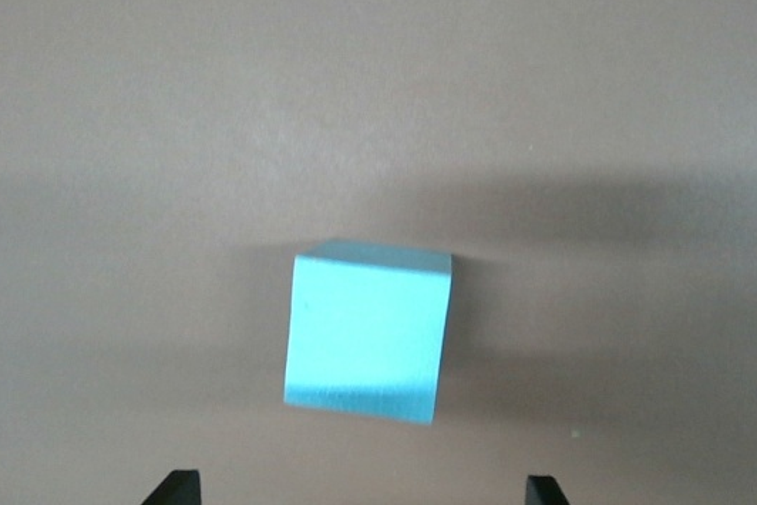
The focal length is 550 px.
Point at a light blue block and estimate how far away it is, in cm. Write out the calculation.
Location: (370, 302)
Endpoints: (290, 320), (442, 339)
Apparent size = √((442 - 290)² + (339 - 320)²) = 153 px
Real size ≈ 5.8 cm
Distance = focal length × real size / apparent size = 550 × 5.8 / 153 = 20.8 cm
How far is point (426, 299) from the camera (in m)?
0.203
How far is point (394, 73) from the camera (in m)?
0.247
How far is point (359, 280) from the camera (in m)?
0.205
